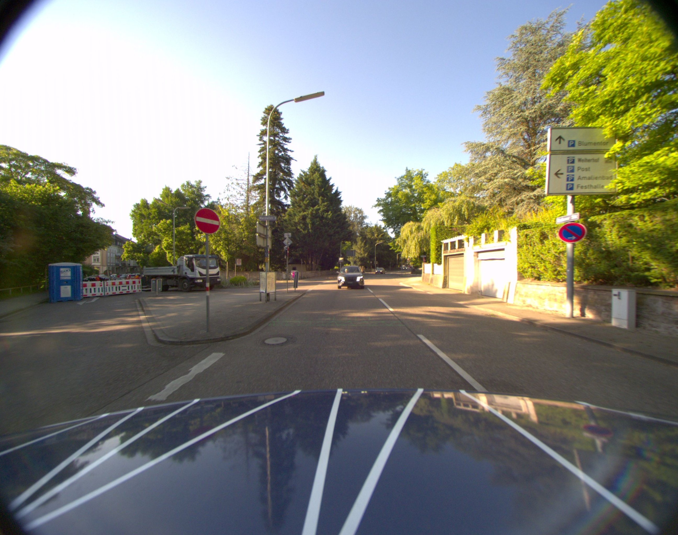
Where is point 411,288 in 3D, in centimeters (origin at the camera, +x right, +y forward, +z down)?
(554, 1865, 147)

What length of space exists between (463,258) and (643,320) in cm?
937

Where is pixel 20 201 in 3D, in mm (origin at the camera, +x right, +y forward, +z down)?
(-23356, 17356, -5021)

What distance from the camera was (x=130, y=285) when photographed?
1753cm

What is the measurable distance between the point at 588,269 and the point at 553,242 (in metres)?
1.32

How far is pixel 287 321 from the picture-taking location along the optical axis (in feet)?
24.3

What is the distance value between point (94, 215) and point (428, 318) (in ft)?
118

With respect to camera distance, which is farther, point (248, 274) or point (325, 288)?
point (248, 274)

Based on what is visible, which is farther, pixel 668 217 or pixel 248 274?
pixel 248 274

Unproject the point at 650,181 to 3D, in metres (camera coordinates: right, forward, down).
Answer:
(7.39, 5.67, -2.11)

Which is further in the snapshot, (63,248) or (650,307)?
(63,248)

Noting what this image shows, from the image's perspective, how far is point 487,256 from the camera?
40.2 feet

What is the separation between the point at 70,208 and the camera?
22.0 m

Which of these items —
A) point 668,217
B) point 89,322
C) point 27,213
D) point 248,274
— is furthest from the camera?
point 248,274

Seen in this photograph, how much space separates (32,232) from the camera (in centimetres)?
1699

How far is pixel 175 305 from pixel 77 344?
215 inches

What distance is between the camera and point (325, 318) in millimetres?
7694

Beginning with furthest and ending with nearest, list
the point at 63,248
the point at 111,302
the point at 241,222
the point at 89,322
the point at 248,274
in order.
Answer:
the point at 248,274 > the point at 241,222 > the point at 63,248 > the point at 111,302 > the point at 89,322

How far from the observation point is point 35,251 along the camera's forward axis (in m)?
18.9

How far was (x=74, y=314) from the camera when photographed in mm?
10185

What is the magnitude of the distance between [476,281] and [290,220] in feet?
93.3

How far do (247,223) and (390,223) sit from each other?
2208cm

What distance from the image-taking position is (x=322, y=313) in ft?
28.0
